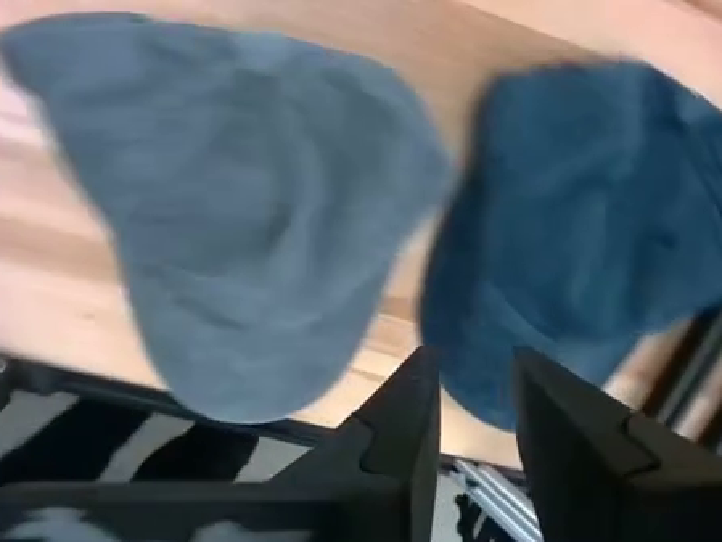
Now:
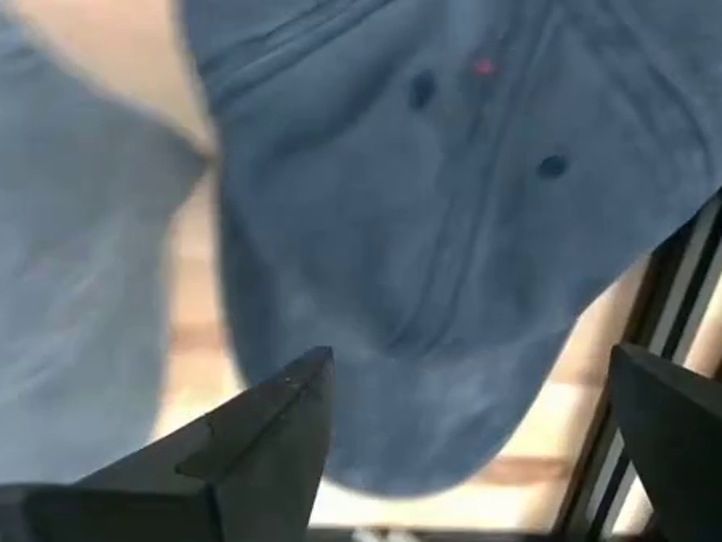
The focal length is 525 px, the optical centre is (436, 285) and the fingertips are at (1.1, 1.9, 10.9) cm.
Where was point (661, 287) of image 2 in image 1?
[699, 336]
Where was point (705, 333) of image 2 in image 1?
out of view
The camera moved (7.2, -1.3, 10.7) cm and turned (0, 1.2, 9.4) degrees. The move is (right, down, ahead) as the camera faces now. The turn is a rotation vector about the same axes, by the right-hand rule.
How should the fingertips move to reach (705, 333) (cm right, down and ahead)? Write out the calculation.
In image 1: out of view, so can't triangulate
Depth ≈ 22.5 cm
Right of the camera = (x - centre x) * depth / focal length = (705 - 436) * 22.5 / 525 = 11.5 cm
Down from the camera = (y - centre y) * depth / focal length = (333 - 285) * 22.5 / 525 = 2.1 cm
From the fingertips = (right, down, depth) - fingertips = (11.5, 2.1, 22.5) - (1.1, 1.9, 10.9) = (10.4, 0.2, 11.6) cm
If I closed now, would that point be between the fingertips? no
